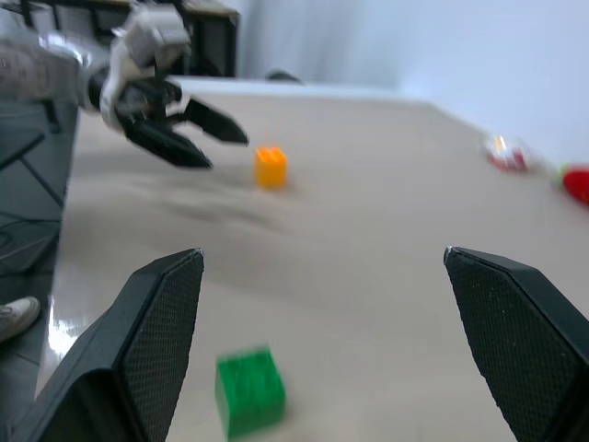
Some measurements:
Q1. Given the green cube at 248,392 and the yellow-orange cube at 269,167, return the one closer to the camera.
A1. the green cube

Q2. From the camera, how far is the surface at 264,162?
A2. 16.0 in

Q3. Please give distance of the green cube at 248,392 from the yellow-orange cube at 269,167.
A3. 10.6 in

